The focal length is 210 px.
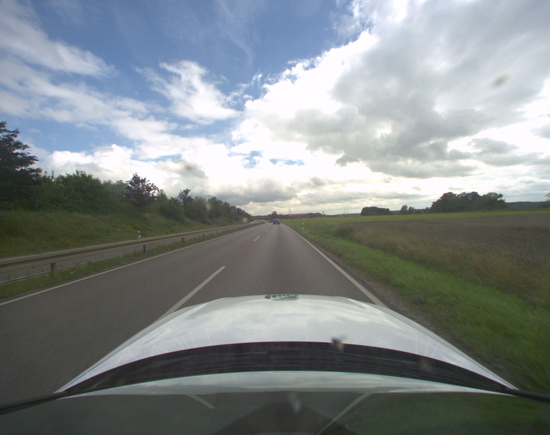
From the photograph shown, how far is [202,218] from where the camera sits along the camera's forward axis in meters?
59.0

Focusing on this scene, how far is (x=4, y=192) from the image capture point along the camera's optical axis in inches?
631

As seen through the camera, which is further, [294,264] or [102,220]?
[102,220]

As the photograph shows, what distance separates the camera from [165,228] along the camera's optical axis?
37.6 m

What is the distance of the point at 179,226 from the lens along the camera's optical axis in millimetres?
42455

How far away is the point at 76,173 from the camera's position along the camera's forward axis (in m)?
32.6

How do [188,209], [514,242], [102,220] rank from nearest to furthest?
[514,242] → [102,220] → [188,209]

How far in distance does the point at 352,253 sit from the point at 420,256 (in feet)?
8.41

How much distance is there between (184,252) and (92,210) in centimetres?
3127

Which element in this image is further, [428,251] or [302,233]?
[302,233]

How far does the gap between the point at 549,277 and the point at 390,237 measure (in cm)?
658

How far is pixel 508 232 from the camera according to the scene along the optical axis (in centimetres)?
1095

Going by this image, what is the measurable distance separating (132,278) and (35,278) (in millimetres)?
3270

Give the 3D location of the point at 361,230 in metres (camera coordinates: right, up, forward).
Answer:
(6.67, -1.15, 16.69)

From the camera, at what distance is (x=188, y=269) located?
6.44 m

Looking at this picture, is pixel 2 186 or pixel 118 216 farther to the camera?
pixel 118 216

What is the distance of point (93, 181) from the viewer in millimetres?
33265

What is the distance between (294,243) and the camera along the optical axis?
12.3 metres

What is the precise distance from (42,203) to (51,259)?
2992 cm

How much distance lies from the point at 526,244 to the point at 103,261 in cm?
1565

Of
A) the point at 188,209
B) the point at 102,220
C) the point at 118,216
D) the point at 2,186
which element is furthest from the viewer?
the point at 188,209

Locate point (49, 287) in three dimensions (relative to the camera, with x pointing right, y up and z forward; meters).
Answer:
(-5.58, -1.72, 5.02)

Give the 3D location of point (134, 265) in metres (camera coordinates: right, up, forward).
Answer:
(-5.08, -1.70, 7.25)
